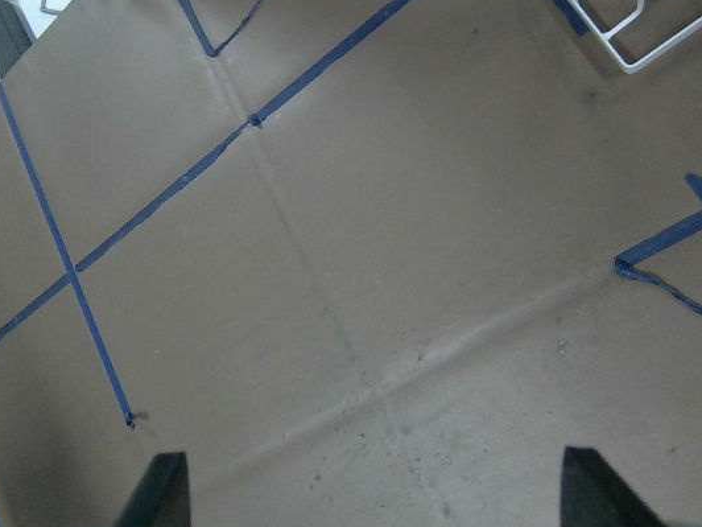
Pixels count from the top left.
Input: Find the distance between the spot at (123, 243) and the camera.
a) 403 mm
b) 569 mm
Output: b
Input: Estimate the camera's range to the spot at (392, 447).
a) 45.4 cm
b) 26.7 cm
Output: a
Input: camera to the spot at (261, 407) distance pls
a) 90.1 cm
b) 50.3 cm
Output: b
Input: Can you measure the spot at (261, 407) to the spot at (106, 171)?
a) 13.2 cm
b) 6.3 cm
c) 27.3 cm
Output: c
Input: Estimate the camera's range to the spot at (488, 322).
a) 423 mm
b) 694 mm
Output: a
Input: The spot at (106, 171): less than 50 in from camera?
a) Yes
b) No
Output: a
